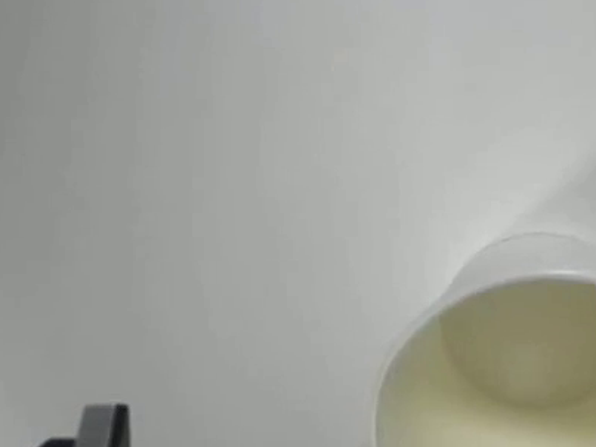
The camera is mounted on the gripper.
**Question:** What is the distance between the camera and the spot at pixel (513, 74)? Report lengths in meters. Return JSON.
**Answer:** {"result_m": 0.297}

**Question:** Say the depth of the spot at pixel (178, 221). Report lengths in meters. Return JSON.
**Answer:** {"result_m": 0.325}

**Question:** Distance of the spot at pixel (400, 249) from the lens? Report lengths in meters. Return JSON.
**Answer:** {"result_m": 0.313}

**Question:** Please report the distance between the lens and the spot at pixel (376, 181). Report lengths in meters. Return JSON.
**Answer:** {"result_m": 0.310}

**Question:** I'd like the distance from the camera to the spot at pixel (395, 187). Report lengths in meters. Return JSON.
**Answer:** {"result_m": 0.310}

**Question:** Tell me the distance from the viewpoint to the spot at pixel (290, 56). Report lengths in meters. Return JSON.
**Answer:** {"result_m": 0.307}

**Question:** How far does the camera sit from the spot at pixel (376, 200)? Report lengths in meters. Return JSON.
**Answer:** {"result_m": 0.311}

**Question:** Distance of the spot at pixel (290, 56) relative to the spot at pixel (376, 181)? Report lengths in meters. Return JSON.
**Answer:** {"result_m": 0.045}

